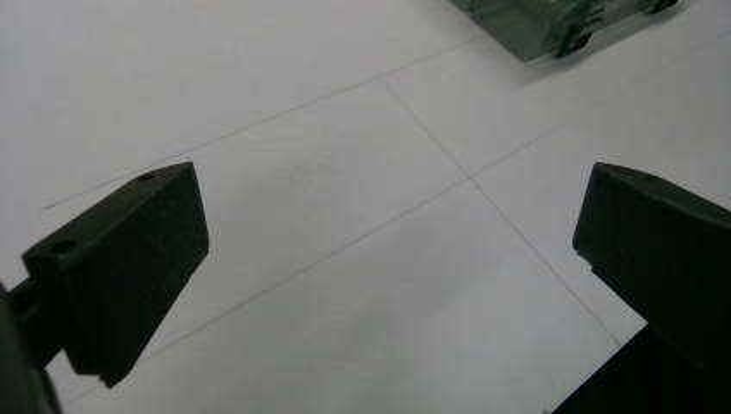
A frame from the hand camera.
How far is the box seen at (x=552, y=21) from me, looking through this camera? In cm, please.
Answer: Estimated at 23.2 cm.
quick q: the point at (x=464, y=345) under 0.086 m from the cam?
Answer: nope
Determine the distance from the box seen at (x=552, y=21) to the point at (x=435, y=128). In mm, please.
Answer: Somewhere around 100 mm.
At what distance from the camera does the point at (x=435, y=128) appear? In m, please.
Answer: Its depth is about 0.229 m.
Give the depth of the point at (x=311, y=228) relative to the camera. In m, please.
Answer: Looks like 0.188 m.
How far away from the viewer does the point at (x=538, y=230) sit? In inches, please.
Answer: The point at (x=538, y=230) sits about 7.8 in away.
